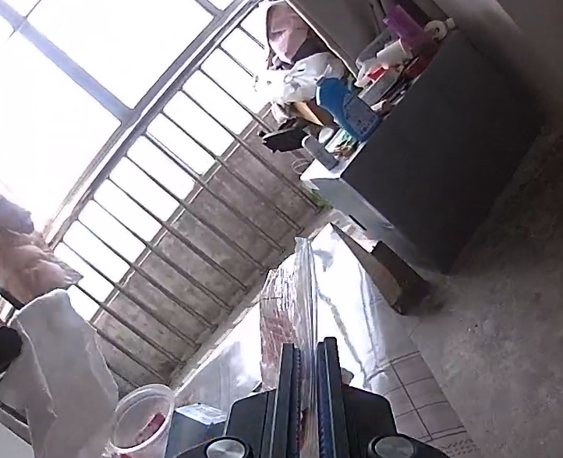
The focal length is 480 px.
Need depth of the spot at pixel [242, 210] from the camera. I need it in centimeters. 261.4 cm
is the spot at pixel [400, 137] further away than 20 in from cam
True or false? true
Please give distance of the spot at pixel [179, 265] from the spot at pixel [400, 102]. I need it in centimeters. 177.9 cm
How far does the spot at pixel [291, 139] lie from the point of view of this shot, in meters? 1.993 m
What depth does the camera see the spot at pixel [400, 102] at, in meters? 1.158 m
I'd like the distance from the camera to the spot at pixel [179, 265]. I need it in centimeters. 262.4 cm
